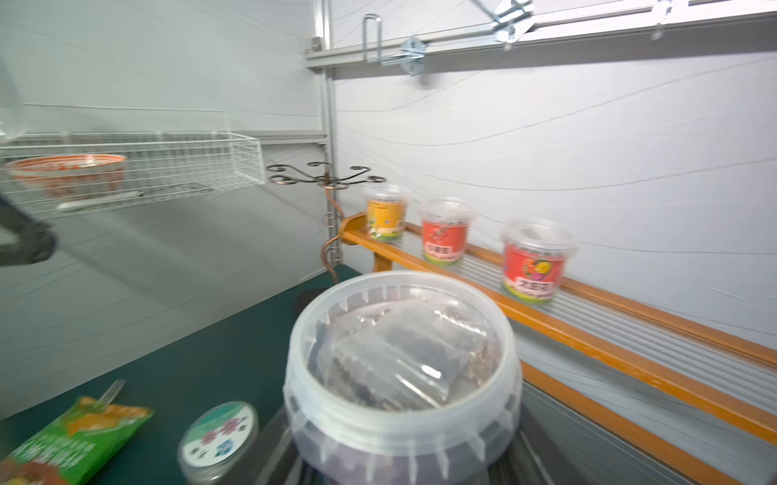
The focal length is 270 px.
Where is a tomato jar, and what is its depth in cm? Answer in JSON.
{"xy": [538, 243], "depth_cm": 25.8}
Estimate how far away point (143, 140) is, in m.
0.505
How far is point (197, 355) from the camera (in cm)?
56.9
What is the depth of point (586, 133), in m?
0.445
